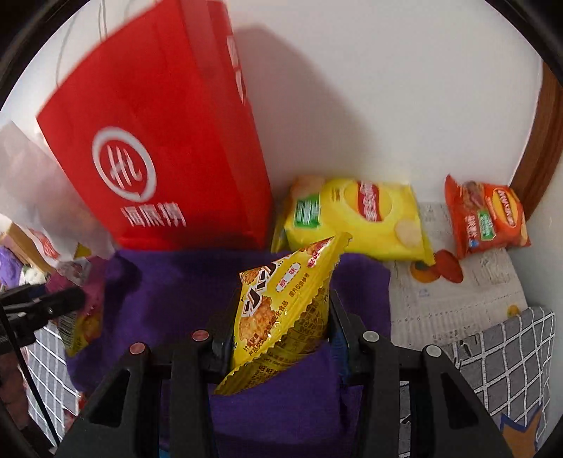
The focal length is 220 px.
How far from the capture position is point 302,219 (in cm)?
23.0

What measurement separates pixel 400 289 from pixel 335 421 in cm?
15.1

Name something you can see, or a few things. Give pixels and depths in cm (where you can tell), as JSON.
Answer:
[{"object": "orange chip bag", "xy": [489, 218]}, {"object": "yellow cracker packet", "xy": [282, 310], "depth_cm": 7.3}, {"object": "yellow chip bag", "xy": [355, 218], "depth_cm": 22.8}, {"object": "red bag", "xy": [151, 159], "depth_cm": 14.6}, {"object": "grey checked cloth", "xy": [503, 352]}]

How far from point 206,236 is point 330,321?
0.548 feet

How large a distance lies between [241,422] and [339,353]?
140 millimetres

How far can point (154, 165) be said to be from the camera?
15.1 cm

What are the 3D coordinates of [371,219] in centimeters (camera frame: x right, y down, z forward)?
(9.4, -2.2, 22.7)

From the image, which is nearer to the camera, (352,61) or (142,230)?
(352,61)

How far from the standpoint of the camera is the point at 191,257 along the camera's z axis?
0.231 metres

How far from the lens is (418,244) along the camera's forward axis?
0.215 metres

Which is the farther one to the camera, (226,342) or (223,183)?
(223,183)

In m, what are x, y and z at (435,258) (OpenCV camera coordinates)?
(0.192, 0.024, 0.230)

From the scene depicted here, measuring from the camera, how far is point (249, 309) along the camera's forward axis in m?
0.080

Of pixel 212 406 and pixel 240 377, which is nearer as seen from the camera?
pixel 240 377

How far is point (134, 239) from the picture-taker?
0.243 meters

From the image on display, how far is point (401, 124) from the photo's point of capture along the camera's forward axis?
0.704 ft

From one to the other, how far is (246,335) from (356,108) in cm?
24.9

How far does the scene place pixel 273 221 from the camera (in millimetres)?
274
